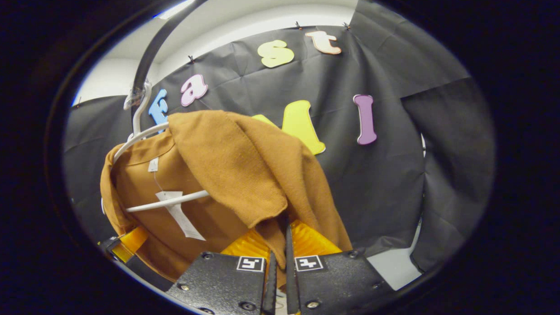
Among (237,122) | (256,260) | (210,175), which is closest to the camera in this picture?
(256,260)

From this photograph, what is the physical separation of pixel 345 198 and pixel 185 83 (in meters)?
1.197

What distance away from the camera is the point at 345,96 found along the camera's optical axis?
0.636 meters

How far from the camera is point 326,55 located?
60.7 cm

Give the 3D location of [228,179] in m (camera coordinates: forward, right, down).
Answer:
(0.097, -0.037, 0.017)

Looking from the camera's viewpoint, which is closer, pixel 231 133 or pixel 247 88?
pixel 231 133

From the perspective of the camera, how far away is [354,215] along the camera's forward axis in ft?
2.438

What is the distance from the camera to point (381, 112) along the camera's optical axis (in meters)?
0.638

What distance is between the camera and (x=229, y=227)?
0.420 ft

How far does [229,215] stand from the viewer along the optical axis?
0.128 metres

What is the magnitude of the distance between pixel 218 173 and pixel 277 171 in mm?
43

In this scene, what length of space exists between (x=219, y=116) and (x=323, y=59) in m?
0.830

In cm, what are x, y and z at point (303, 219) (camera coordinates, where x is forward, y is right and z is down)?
(10.8, 1.9, 5.7)

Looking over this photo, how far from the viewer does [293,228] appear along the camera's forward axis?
10.3 centimetres

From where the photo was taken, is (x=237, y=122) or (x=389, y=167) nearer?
(x=237, y=122)

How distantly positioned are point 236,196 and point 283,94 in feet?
2.209

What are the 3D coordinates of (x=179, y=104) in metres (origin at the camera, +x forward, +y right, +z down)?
(0.644, -0.585, -0.355)

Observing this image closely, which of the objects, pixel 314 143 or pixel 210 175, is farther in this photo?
pixel 314 143

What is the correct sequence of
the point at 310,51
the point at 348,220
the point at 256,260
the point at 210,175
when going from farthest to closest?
the point at 348,220 > the point at 310,51 > the point at 210,175 > the point at 256,260

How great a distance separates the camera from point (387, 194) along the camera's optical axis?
709mm

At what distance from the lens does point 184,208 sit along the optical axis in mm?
124

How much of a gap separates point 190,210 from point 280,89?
69.4 cm

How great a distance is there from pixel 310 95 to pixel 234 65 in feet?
1.582
